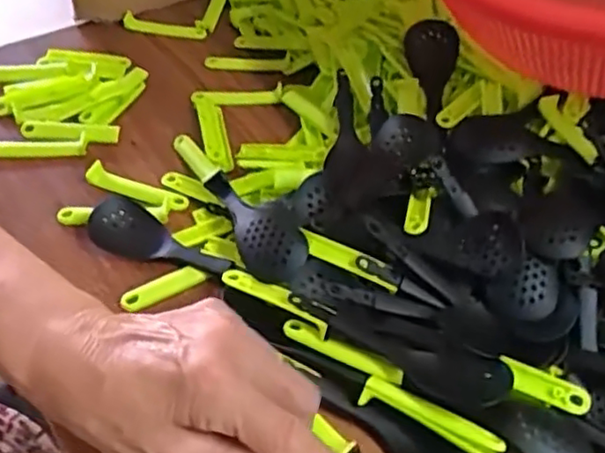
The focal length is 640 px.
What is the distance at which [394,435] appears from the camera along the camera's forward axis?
0.348 metres

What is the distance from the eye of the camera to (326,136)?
1.652 ft

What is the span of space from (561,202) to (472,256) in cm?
8.5

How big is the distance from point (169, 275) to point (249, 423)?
16.1cm

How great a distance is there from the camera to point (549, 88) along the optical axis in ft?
1.558

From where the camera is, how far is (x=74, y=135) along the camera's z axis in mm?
497

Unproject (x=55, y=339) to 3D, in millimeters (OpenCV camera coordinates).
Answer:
(-115, 53, 298)

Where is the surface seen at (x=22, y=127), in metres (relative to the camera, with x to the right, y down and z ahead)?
(-0.221, -0.078, 0.506)

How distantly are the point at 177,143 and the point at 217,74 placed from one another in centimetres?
10.7

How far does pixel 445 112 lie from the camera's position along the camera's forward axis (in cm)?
46.2

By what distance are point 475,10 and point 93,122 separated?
30.1 cm

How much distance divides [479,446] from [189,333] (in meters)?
0.159

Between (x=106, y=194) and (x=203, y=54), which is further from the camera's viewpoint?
(x=203, y=54)

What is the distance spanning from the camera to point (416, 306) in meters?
0.390

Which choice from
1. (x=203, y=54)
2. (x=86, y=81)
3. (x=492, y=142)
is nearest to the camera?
(x=492, y=142)

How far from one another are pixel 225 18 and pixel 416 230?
1.117 feet

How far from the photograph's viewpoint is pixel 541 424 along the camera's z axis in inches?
13.34

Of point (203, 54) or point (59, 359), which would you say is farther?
point (203, 54)

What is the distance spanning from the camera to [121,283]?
0.419m

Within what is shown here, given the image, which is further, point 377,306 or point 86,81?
point 86,81

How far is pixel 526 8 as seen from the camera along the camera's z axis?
36.0cm

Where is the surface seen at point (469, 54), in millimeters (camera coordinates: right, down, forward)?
(127, -131, 486)

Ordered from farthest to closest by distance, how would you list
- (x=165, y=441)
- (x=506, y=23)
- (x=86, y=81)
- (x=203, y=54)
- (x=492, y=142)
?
(x=203, y=54), (x=86, y=81), (x=492, y=142), (x=506, y=23), (x=165, y=441)
